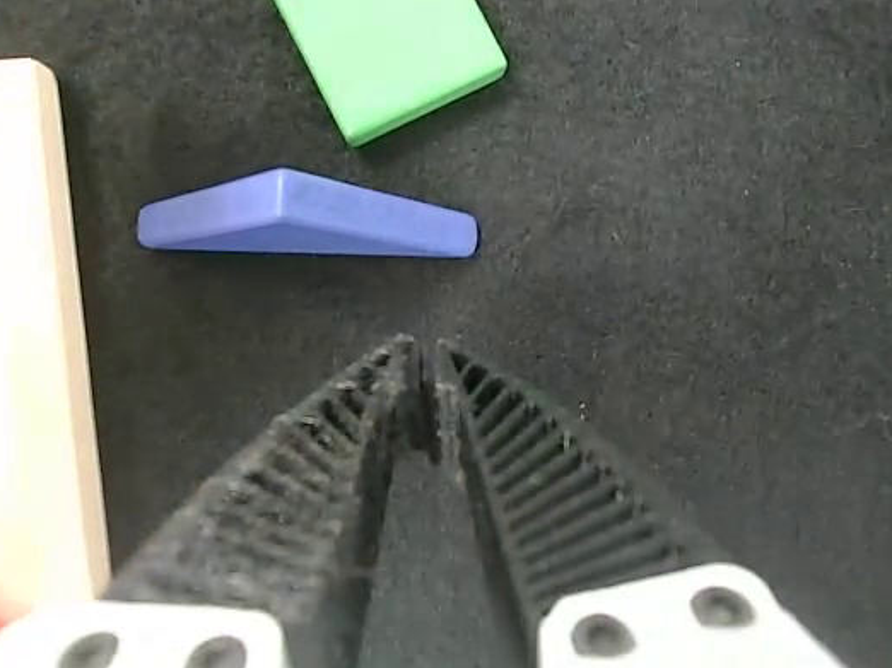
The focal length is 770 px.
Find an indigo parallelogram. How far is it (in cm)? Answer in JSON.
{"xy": [306, 214], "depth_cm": 13.0}
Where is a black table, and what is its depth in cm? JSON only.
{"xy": [769, 202], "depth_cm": 17.0}
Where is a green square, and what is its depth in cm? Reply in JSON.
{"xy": [387, 24], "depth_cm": 15.6}
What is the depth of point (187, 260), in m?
0.159
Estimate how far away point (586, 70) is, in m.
0.169
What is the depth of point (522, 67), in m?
0.168
